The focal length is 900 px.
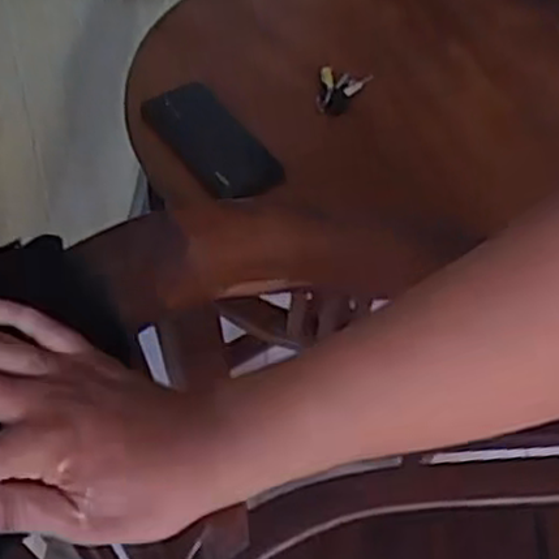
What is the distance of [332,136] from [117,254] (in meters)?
0.395

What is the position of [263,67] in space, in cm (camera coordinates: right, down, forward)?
(-1.7, -22.6, 94.9)

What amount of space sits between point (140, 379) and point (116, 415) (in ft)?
0.139

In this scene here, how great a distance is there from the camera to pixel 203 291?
592 mm

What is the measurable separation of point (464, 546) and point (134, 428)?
0.511 m

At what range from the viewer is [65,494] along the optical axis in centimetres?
43.7

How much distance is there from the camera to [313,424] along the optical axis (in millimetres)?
441

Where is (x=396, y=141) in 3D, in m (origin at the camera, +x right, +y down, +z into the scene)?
(0.116, -0.137, 0.891)

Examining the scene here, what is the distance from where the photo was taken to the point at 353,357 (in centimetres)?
44.1

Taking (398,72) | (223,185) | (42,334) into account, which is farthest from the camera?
(398,72)

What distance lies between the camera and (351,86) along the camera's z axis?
0.951m

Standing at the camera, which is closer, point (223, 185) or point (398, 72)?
point (223, 185)

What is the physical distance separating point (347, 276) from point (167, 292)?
0.123m

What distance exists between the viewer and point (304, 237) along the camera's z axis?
0.581 metres

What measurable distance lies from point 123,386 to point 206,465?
0.067 meters

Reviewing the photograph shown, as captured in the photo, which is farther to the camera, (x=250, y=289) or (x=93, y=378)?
(x=250, y=289)

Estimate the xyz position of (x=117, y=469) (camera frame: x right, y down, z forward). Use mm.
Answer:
(-77, 90, 431)

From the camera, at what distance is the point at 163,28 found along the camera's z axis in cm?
92.7

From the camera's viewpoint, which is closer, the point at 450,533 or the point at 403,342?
the point at 403,342

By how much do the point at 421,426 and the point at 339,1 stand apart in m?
0.671

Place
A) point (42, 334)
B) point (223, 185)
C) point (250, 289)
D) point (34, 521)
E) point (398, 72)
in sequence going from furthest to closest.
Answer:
point (398, 72), point (223, 185), point (250, 289), point (42, 334), point (34, 521)

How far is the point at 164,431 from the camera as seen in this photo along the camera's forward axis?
45.0 cm

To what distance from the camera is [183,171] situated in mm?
852
